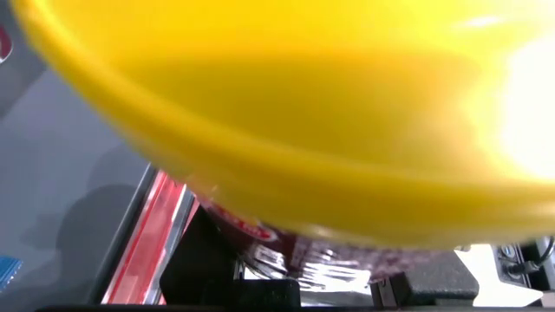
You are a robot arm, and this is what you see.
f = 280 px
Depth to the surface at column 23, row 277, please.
18.0 centimeters

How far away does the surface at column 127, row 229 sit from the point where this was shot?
21.7 centimeters

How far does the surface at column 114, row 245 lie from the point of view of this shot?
20.8 centimeters

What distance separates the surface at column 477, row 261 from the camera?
42.9 centimeters

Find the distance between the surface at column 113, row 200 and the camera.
22.1 centimeters

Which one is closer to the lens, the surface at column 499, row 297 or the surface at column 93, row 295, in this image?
The surface at column 93, row 295

